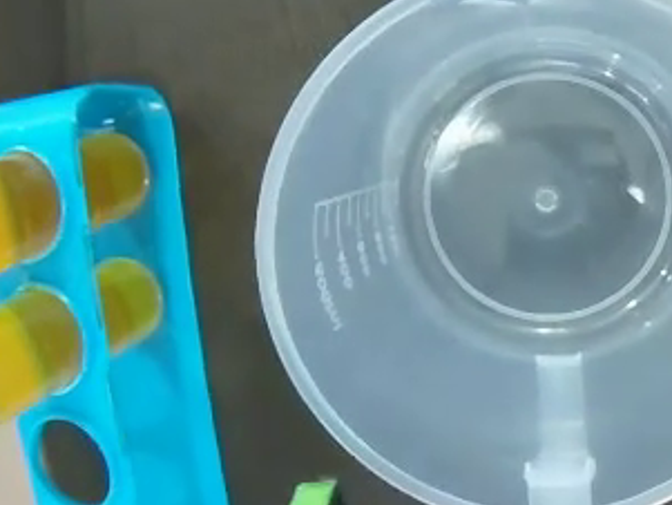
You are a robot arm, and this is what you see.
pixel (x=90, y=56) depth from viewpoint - 10.6 inches
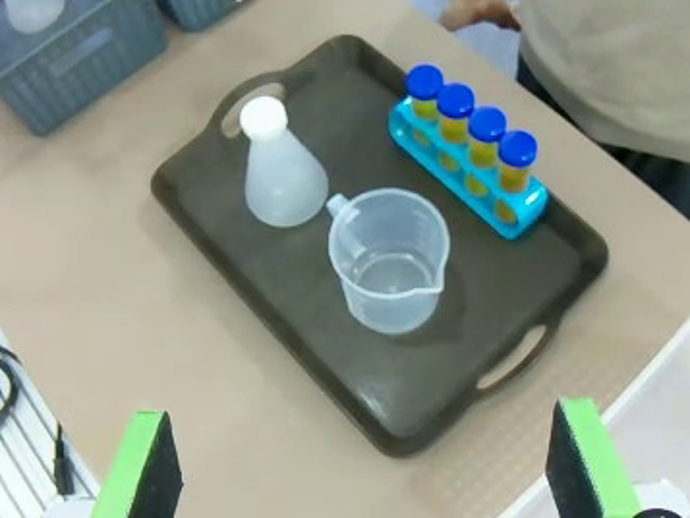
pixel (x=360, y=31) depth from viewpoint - 31.3 inches
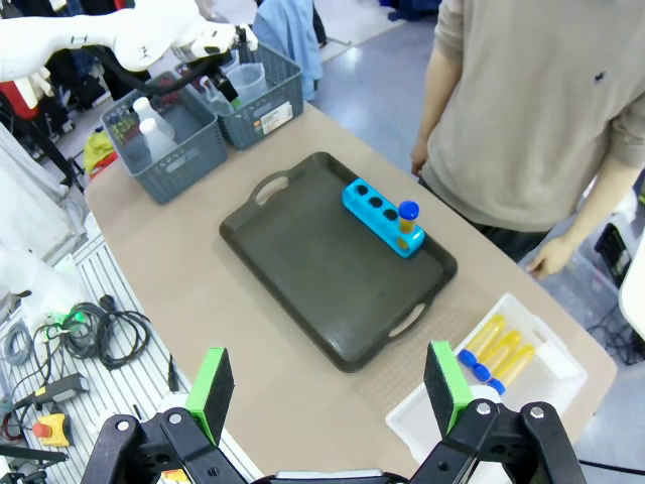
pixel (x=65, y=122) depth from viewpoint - 89.4 inches
